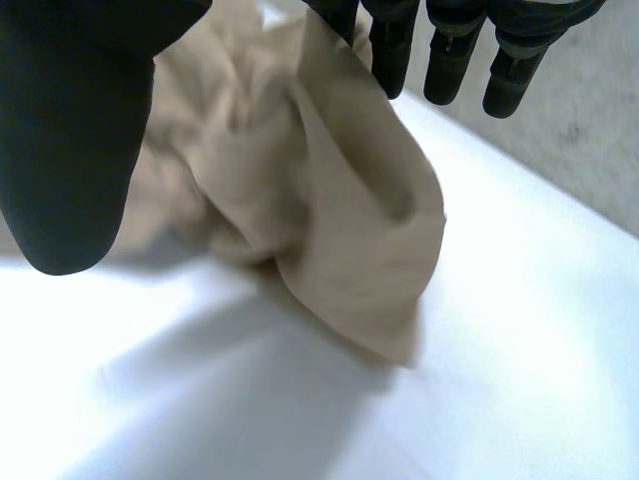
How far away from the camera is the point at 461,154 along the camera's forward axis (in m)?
0.52

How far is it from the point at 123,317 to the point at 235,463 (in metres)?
0.08

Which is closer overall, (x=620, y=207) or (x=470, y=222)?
(x=470, y=222)

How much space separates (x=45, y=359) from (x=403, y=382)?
164 millimetres

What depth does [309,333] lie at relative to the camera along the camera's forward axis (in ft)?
0.67

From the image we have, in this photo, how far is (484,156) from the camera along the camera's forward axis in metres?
0.55

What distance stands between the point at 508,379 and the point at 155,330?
0.651 feet

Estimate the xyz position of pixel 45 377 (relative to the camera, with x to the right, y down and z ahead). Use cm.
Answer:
(-10.9, 5.6, 15.6)

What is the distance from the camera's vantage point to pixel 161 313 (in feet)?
0.62

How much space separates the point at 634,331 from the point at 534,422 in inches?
7.35

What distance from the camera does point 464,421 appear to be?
0.649 feet

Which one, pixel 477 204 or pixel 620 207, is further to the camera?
pixel 620 207

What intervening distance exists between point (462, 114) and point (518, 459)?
55.7 cm

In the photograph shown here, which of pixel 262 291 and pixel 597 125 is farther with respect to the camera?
pixel 597 125

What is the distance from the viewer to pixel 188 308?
0.637ft

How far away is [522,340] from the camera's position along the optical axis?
261 millimetres

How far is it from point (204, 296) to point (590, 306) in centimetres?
31.9

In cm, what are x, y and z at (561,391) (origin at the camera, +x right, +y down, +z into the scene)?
(15.1, 9.5, 23.9)

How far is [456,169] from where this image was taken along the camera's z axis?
463 mm

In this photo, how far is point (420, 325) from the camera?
23.7cm

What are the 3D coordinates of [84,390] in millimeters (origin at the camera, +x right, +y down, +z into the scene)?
(-93, 62, 157)

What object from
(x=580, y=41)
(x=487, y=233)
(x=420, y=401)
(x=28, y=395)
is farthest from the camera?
(x=580, y=41)

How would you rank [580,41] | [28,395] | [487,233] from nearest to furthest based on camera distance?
[28,395]
[487,233]
[580,41]
